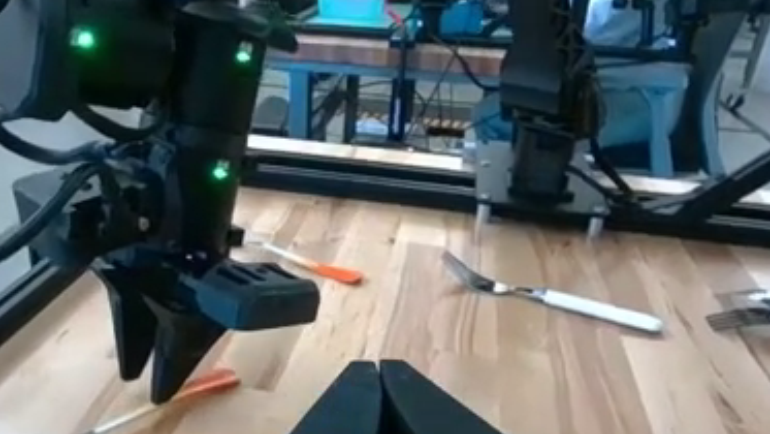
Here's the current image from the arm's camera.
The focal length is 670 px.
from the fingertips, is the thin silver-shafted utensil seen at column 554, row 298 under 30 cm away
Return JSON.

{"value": false}

